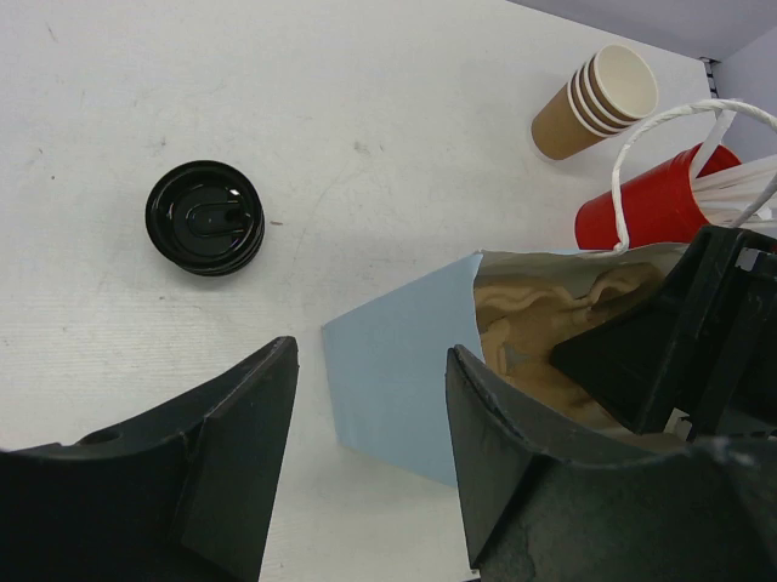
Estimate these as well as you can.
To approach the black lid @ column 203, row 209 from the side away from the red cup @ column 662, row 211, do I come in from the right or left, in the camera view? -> left
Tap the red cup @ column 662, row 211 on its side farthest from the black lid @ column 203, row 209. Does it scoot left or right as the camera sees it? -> left
